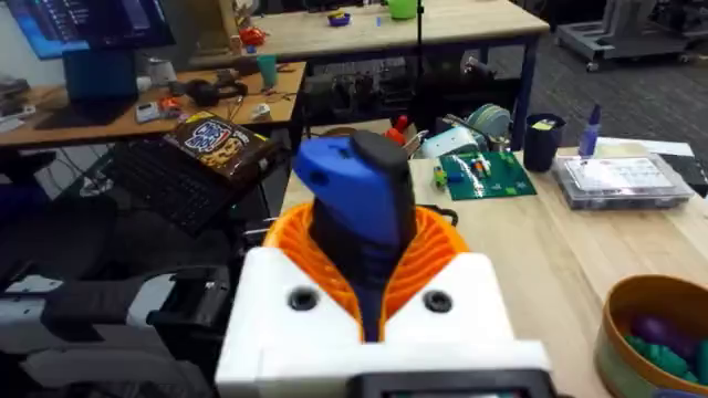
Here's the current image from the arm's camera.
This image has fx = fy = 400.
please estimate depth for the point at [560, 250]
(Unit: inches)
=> It's roughly 26.2 in from the lens.
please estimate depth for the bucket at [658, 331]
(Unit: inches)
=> It's roughly 18.6 in from the lens.
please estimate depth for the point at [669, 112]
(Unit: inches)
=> It's roughly 108.4 in from the lens.
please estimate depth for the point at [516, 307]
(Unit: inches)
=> It's roughly 22.8 in from the lens.
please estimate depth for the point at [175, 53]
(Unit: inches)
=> It's roughly 77.7 in from the lens.
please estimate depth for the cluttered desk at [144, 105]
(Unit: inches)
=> It's roughly 62.5 in from the lens.
